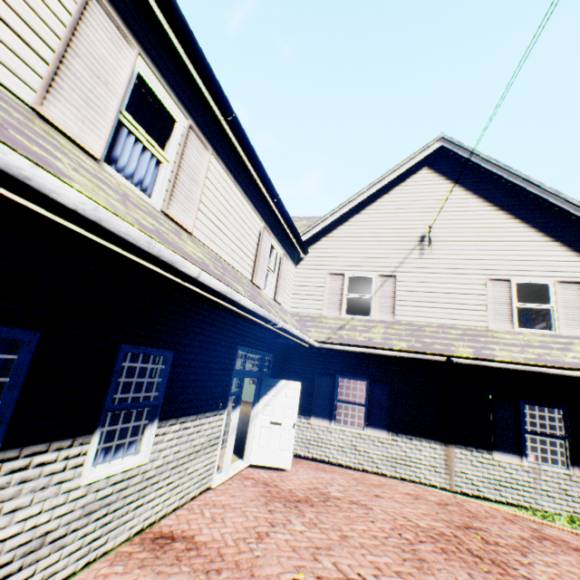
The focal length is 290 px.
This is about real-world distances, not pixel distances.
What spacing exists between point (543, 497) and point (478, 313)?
15.8ft

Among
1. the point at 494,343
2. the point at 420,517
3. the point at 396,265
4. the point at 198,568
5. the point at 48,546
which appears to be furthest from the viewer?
the point at 396,265

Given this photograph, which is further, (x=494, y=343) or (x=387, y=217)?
(x=387, y=217)

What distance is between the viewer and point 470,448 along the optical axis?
7961 millimetres

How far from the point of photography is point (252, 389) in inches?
800

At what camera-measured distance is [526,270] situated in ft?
29.0

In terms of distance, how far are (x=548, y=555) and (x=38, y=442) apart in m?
7.90

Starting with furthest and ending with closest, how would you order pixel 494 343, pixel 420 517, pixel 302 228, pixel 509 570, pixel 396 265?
pixel 302 228
pixel 396 265
pixel 494 343
pixel 420 517
pixel 509 570

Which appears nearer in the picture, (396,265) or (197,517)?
(197,517)

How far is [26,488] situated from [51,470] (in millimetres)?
219

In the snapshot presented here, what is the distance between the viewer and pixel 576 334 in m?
8.02

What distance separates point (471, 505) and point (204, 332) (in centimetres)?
759

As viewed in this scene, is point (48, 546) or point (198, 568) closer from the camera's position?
point (48, 546)

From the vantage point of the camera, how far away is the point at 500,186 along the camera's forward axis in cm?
977

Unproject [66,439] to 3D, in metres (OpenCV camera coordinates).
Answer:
(-2.41, 1.62, 3.13)

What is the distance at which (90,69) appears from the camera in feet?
9.96

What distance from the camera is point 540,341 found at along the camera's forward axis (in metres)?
7.89

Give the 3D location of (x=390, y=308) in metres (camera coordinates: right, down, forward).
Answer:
(3.31, 0.61, 9.59)

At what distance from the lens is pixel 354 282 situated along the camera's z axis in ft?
43.6

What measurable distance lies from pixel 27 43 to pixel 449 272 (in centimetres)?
1031

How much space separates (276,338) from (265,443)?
2.94 metres

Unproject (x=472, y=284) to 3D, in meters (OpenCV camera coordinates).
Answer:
(5.75, -0.19, 9.13)

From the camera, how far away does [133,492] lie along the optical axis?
4051 mm
